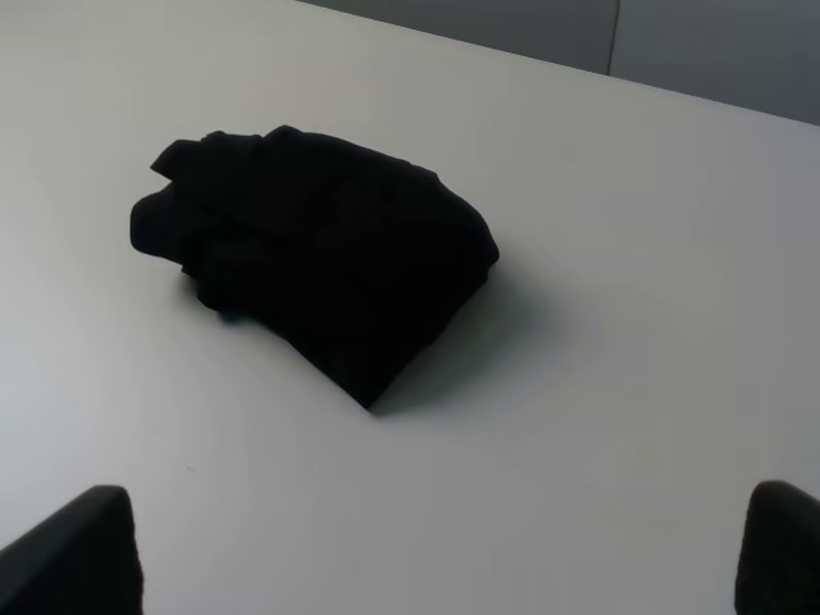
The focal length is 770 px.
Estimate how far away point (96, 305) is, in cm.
51.2
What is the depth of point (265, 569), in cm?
38.3
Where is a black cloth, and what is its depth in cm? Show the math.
Pixel: (328, 240)
Endpoints: (258, 318), (366, 150)
Size in pixels = √((366 - 258)² + (318 - 150)²) = 200 px
True size ≈ 12.7 cm
Depth = focal length × true size / size in pixels = 770 × 12.7 / 200 = 48.9 cm
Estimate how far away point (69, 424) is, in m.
0.45
